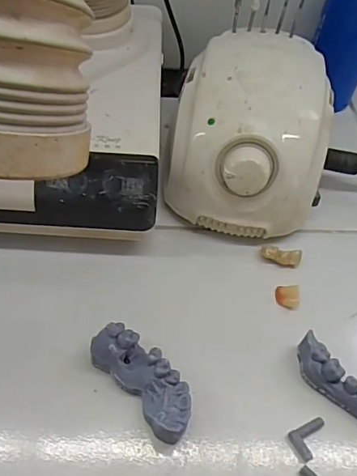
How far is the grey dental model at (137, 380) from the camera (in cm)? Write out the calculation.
Opposite edges: (102, 328), (187, 426)
Real size ≈ 7.1 cm
Size in pixels = √((187 - 102)² + (426 - 328)²) = 130 px
Focal length ≈ 460 px
Distance from the camera = focal length · real size / size in pixels = 460 · 7.1 / 130 = 25.1 cm
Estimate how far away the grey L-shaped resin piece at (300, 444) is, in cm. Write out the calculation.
Opposite edges: (288, 440), (324, 422)
Real size ≈ 2.1 cm
Size in pixels = √((324 - 288)² + (440 - 422)²) = 40 px
Distance from the camera = focal length · real size / size in pixels = 460 · 2.1 / 40 = 24.1 cm
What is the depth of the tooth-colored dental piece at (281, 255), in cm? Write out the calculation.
Opposite edges: (260, 253), (301, 259)
Real size ≈ 2.8 cm
Size in pixels = √((301 - 260)² + (259 - 253)²) = 41 px
Distance from the camera = focal length · real size / size in pixels = 460 · 2.8 / 41 = 31.4 cm
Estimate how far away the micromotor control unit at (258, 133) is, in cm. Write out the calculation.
Opposite edges: (252, 29), (250, 237)
Real size ≈ 14.8 cm
Size in pixels = √((252 - 250)² + (237 - 29)²) = 208 px
Distance from the camera = focal length · real size / size in pixels = 460 · 14.8 / 208 = 32.7 cm
